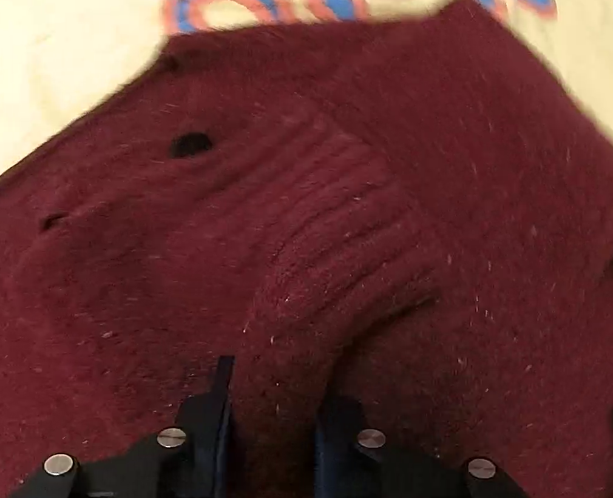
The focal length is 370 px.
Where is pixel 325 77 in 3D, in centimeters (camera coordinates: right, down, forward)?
(0.9, -7.1, 14.4)

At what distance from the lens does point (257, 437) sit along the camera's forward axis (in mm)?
83

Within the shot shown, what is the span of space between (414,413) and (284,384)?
0.141 ft

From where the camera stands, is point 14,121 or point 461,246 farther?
point 14,121

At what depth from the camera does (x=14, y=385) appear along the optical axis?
0.100 metres

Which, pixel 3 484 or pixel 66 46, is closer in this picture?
pixel 3 484

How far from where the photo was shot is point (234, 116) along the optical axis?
0.137 m

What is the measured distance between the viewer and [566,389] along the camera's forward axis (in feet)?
0.341

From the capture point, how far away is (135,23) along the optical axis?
0.158 meters

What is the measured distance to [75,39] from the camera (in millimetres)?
158

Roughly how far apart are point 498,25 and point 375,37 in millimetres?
82

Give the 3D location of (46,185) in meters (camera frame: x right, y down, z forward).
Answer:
(-0.108, -0.028, 0.127)

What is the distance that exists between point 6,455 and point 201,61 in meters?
0.184

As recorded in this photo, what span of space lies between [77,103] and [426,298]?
168 millimetres

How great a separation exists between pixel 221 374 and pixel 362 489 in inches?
1.96

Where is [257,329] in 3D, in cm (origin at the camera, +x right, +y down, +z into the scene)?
(-1.3, 2.1, 9.5)

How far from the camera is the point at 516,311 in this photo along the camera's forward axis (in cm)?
11.2

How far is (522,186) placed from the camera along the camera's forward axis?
5.01 inches

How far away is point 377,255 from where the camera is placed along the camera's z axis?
0.347 feet

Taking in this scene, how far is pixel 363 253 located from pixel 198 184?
62mm

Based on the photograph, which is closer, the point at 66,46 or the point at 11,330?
the point at 11,330
